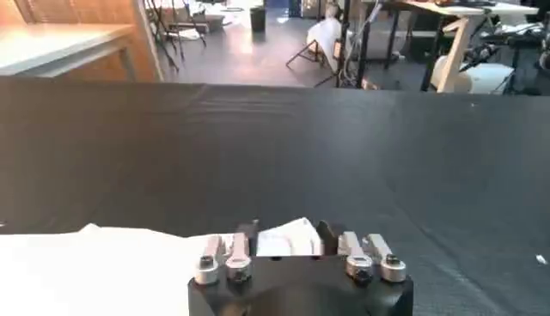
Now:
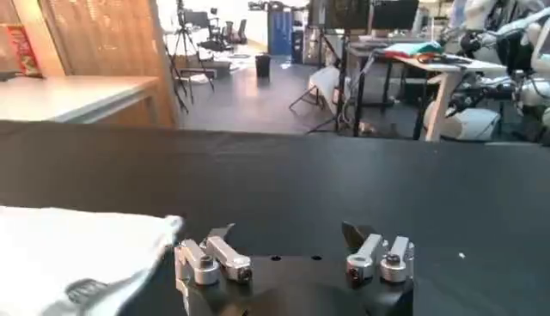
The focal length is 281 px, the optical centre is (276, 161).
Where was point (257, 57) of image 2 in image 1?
[252, 10]
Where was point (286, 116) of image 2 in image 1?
[283, 74]
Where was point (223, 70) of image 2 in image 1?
[215, 25]
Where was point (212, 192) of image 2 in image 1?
[183, 161]
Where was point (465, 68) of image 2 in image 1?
[489, 10]
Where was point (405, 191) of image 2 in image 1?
[444, 157]
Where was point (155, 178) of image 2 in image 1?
[109, 142]
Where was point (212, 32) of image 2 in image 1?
out of view
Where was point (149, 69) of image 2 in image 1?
[122, 16]
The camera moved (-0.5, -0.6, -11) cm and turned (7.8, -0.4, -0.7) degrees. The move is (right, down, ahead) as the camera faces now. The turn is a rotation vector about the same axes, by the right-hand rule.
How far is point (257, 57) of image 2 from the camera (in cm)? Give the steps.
Same point in image 1: (252, 10)
Lens distortion: small
Corrected for the turn = (252, 10) rotated by (-7.8, 0.4, 0.7) degrees = (257, 56)
Parallax in y = 56 − 57 = -1 px, too small to triangulate
Estimated depth ≈ 507.4 cm
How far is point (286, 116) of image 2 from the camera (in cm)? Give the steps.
Same point in image 1: (283, 74)
Lens distortion: small
Corrected for the turn = (283, 74) rotated by (-7.8, 0.4, 0.7) degrees = (286, 115)
Parallax in y = 115 − 116 = -1 px, too small to triangulate
Estimated depth ≈ 320.1 cm
